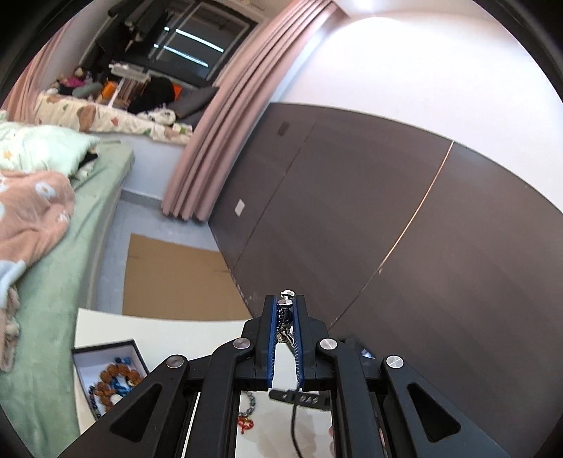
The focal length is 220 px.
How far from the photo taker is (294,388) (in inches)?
14.43

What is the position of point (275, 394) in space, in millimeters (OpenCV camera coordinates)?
(-11, 215, 258)

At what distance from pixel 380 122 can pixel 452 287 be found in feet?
2.369

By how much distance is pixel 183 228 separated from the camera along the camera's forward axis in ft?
5.124

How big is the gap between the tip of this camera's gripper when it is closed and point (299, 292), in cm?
83.1

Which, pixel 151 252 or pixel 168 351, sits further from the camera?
pixel 151 252

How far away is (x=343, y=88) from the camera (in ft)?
3.220

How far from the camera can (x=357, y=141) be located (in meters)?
0.849

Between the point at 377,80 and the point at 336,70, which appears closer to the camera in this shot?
the point at 377,80

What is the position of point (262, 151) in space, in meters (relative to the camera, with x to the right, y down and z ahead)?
(-0.144, -0.648, 1.406)

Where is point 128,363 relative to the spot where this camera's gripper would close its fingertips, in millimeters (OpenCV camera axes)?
(-236, 145, 100)

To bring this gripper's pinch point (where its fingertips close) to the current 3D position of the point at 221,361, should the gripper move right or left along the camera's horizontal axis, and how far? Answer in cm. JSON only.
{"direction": "left", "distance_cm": 2.2}

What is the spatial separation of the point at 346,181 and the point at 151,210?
4.824 feet

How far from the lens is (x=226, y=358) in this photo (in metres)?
0.070

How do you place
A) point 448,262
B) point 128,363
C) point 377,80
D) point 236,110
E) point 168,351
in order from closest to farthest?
point 128,363
point 168,351
point 448,262
point 377,80
point 236,110

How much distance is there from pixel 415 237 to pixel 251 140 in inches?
55.67

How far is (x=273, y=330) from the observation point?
0.092 m

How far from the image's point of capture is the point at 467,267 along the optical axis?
0.466m

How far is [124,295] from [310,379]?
1.029 meters

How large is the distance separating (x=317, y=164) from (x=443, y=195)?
2.024 feet

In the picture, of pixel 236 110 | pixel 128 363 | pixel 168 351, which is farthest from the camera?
pixel 236 110

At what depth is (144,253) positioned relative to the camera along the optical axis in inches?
42.20

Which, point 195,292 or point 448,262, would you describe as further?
point 195,292

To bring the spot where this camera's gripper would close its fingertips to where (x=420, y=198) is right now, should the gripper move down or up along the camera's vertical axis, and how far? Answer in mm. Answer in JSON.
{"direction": "up", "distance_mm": 191}

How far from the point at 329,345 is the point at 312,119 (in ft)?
4.196

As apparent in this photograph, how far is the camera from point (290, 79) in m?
1.420

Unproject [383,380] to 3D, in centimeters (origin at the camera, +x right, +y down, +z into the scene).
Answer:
(3.6, 4.8, 6.1)
